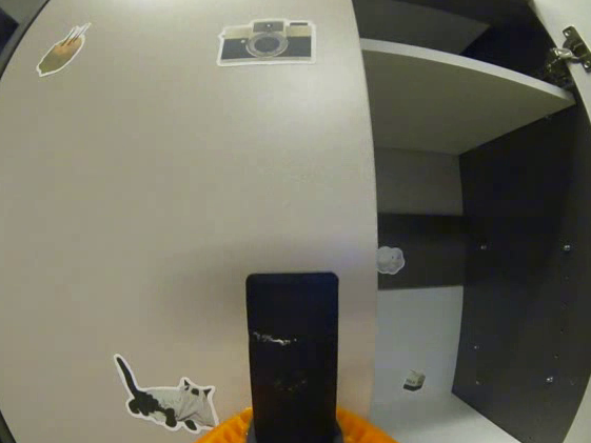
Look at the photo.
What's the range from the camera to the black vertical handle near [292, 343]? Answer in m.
Roughly 0.104 m.

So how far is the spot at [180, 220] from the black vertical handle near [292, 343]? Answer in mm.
Roughly 79 mm.

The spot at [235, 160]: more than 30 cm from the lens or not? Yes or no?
No.

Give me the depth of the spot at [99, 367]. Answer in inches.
Roughly 5.2 in.

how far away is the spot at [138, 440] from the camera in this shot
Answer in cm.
Roughly 12.9 cm.

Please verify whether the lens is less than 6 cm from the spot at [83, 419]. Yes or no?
No.

